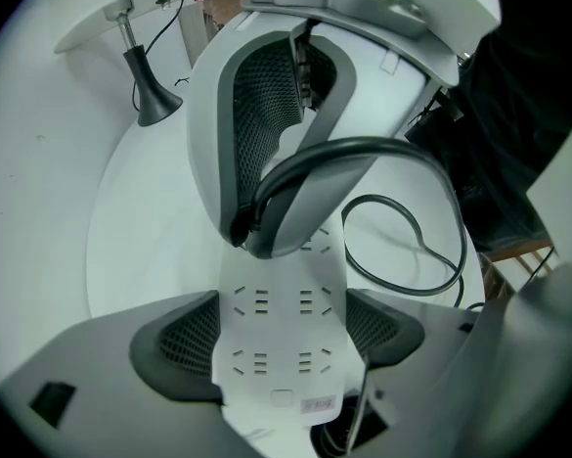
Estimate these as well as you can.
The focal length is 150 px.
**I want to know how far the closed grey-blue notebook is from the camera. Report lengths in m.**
can't see any closed grey-blue notebook

**Could you check which is nearer to the camera, pixel [163, 294] or pixel [359, 221]?**
pixel [163, 294]

**please estimate depth for pixel [302, 277]
Report lengths in m.**
0.098 m

**Locate the power strip and estimate the distance from the camera (m).**
[277, 298], 0.093 m

